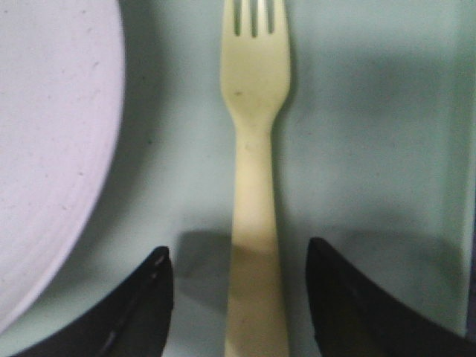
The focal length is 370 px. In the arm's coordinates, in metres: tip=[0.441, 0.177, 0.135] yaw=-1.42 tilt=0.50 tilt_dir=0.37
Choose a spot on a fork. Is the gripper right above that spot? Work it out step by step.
Fork: pixel (256, 186)
Going straight down, the gripper lands at: (247, 267)
Offset right in the image: about 0.004 m
Offset up in the image: about 0.027 m
Image right, in the arm's axes = (cos(yaw), sin(yaw)) = (cos(-1.42), sin(-1.42)) = (0.150, -0.989)
Image up, in the arm's axes = (-sin(yaw), cos(yaw)) = (0.989, 0.150)
Move = offset right * image right + offset up * image up = 0.004 * (0.150, -0.989) + 0.027 * (0.989, 0.150) = (0.027, 0.000) m
New position = tip + move = (0.441, 0.177) + (0.027, 0.000) = (0.468, 0.177) m
Distance to move = sqrt(0.027^2 + 0.000^2) = 0.027 m
Lined up (within 0.02 m)? 0.027 >= 0.02, so no
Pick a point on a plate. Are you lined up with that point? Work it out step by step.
Plate: pixel (53, 140)
Going straight down, the gripper lands at: (247, 267)
Offset right in the image: about -0.071 m
Offset up in the image: about 0.046 m
Image right, in the arm's axes = (cos(yaw), sin(yaw)) = (cos(-1.42), sin(-1.42)) = (0.150, -0.989)
Image up, in the arm's axes = (-sin(yaw), cos(yaw)) = (0.989, 0.150)
Move = offset right * image right + offset up * image up = -0.071 * (0.150, -0.989) + 0.046 * (0.989, 0.150) = (0.035, 0.077) m
New position = tip + move = (0.441, 0.177) + (0.035, 0.077) = (0.476, 0.254) m
Distance to move = sqrt(0.035^2 + 0.077^2) = 0.085 m
Lined up (within 0.02 m)? 0.085 >= 0.02, so no
